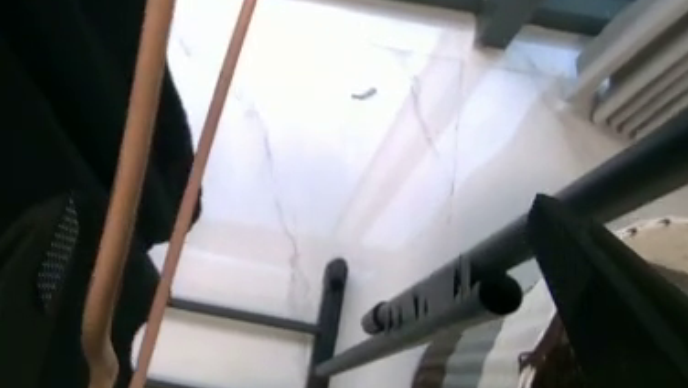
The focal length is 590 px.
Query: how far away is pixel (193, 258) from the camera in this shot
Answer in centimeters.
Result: Roughly 110.7 centimeters.
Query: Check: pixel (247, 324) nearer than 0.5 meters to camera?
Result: No
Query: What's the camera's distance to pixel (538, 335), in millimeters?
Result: Looks like 643 millimeters.
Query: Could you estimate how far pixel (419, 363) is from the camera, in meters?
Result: 1.109 meters or so.
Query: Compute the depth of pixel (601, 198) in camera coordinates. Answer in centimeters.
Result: Maybe 24.9 centimeters.
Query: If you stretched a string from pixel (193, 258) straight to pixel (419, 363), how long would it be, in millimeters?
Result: I'd say 467 millimeters.
